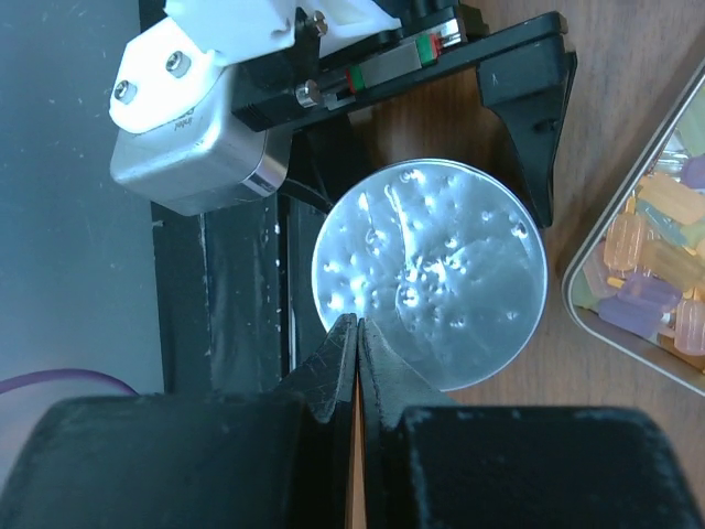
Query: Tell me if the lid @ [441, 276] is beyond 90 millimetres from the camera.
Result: yes
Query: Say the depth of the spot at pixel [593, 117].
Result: 214 millimetres
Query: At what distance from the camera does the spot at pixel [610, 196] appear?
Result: 216 millimetres
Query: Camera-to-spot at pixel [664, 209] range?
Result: 199 millimetres
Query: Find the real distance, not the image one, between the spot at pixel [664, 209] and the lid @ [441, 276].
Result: 120 millimetres
